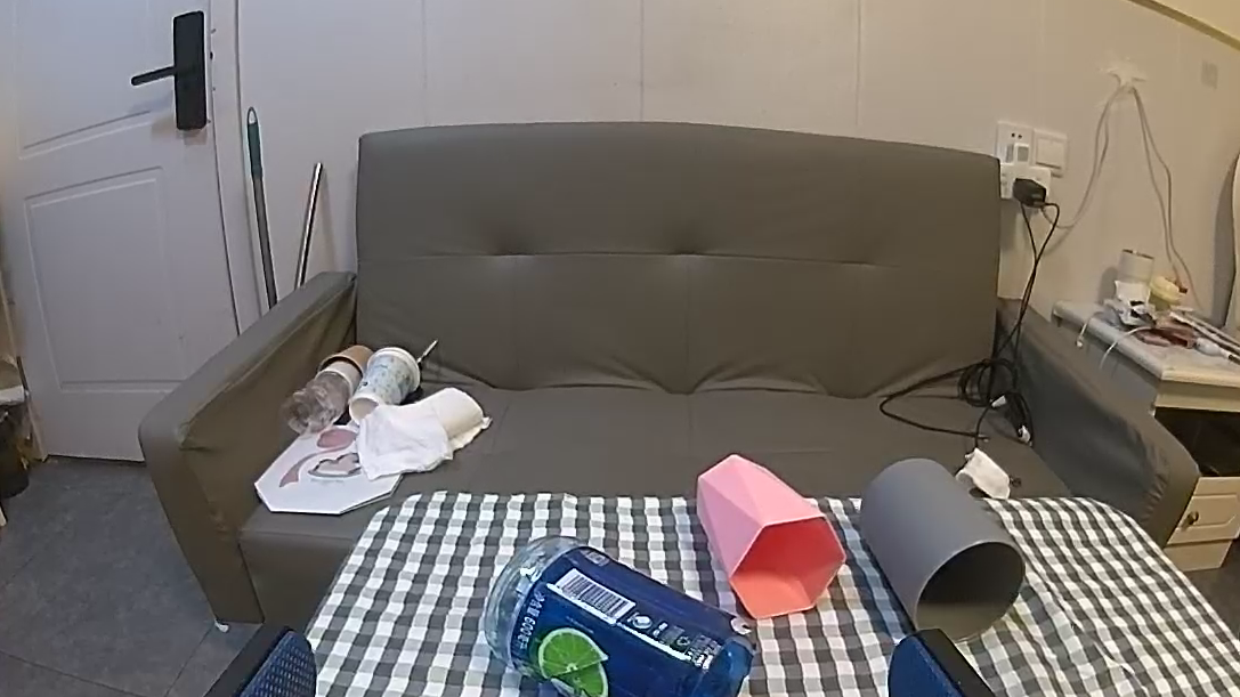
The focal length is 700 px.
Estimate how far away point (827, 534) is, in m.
0.364
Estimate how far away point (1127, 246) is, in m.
1.174
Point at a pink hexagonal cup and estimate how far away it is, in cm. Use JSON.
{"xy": [781, 556], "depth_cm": 38.6}
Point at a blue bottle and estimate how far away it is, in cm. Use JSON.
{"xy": [641, 653], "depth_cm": 27.2}
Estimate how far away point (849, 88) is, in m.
1.107
